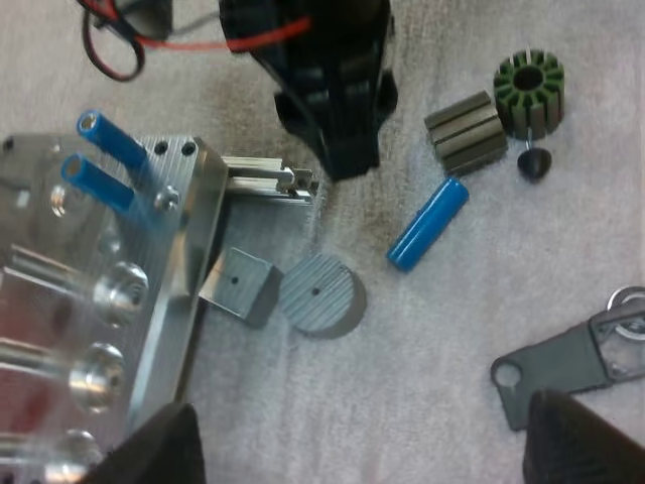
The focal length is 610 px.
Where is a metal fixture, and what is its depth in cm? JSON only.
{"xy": [467, 131], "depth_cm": 37.3}
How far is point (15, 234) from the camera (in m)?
0.44
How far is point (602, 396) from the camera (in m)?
0.33
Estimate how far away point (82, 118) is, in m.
0.39
